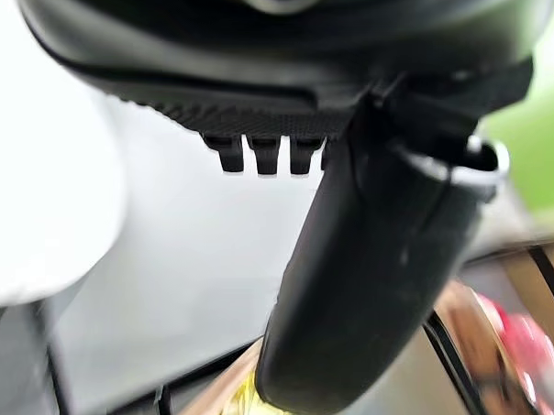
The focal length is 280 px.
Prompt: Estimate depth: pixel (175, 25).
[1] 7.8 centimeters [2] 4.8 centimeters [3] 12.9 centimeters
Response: [2] 4.8 centimeters

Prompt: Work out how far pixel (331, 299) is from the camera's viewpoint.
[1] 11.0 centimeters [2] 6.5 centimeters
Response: [2] 6.5 centimeters

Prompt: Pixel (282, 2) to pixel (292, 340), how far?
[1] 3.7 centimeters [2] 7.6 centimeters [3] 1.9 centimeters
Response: [2] 7.6 centimeters

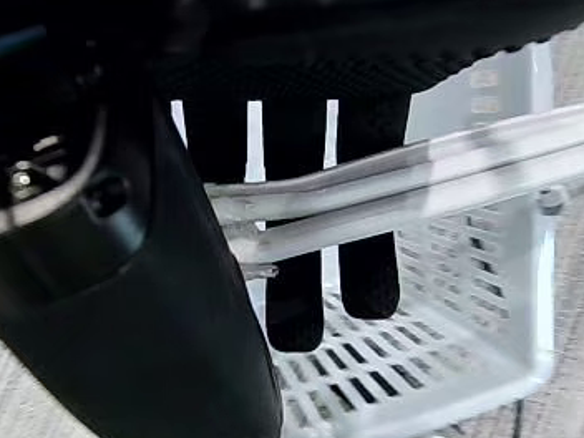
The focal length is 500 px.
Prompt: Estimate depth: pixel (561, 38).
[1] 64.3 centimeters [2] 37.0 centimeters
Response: [1] 64.3 centimeters

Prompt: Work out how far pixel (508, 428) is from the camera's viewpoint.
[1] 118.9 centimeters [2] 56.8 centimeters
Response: [2] 56.8 centimeters

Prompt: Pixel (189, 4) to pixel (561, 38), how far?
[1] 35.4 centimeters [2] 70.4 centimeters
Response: [2] 70.4 centimeters

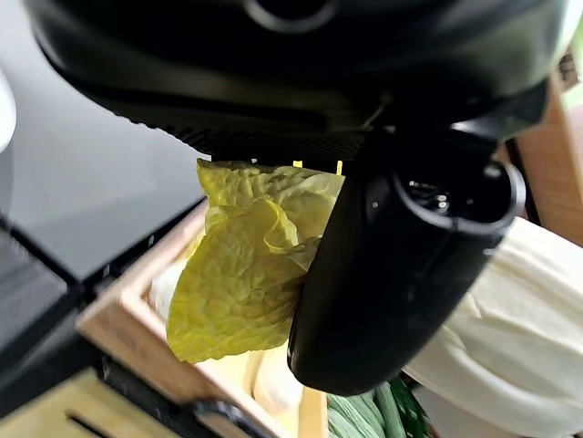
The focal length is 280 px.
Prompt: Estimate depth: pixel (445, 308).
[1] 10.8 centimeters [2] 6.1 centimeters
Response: [2] 6.1 centimeters

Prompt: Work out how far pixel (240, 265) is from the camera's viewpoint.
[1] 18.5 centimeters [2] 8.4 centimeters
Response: [2] 8.4 centimeters

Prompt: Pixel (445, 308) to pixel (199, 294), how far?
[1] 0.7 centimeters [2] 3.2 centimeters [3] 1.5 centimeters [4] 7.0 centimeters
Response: [4] 7.0 centimeters

